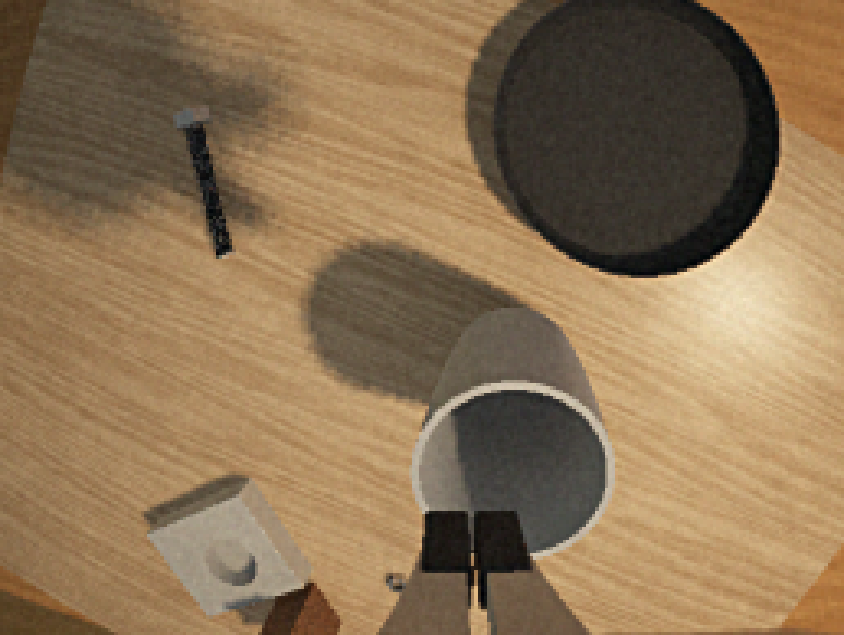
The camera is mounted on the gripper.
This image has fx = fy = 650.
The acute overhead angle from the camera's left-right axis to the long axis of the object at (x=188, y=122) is 78 degrees.
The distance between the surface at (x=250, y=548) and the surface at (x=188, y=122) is 20.4 centimeters.
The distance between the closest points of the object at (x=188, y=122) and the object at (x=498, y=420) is 10.4 centimeters.
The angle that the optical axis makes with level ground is 73 degrees.
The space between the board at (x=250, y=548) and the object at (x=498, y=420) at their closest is 11.5 centimeters.
